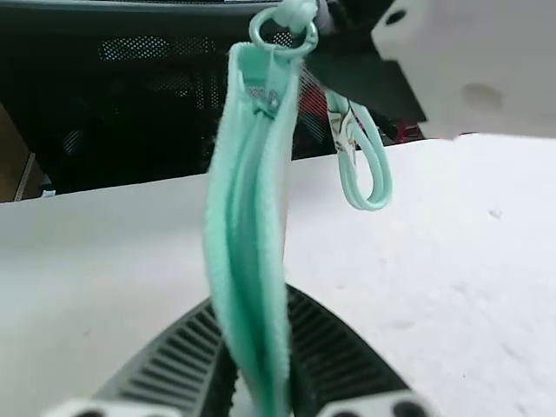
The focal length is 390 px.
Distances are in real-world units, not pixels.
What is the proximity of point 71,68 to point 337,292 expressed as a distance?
36.6cm

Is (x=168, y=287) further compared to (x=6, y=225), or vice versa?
(x=6, y=225)

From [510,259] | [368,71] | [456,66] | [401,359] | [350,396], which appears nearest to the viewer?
[350,396]

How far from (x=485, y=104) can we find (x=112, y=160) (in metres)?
0.54

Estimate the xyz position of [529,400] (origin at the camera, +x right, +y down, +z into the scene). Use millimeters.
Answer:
(162, 124, 253)

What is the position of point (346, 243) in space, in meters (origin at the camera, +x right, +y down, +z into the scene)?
(0.063, 0.032, 0.367)

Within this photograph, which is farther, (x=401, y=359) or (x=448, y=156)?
(x=448, y=156)

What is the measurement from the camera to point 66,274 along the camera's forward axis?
34.0 centimetres

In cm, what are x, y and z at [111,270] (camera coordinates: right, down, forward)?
(-14.6, 5.3, 34.3)

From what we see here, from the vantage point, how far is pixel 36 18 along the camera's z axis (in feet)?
1.11

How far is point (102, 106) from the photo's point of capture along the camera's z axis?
486mm

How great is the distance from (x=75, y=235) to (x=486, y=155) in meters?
0.47

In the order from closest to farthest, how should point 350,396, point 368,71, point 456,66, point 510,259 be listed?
point 350,396
point 456,66
point 368,71
point 510,259

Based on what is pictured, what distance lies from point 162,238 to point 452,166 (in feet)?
1.11

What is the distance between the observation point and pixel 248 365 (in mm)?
99

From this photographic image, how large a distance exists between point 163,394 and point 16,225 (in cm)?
39.0

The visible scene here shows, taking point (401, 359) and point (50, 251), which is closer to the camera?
point (401, 359)

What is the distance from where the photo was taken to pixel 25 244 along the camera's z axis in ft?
1.21

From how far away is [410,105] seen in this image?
12.9 centimetres

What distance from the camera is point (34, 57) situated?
400 millimetres

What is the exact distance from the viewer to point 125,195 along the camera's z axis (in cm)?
42.6

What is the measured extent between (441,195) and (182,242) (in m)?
0.28

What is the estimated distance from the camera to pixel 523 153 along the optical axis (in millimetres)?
489
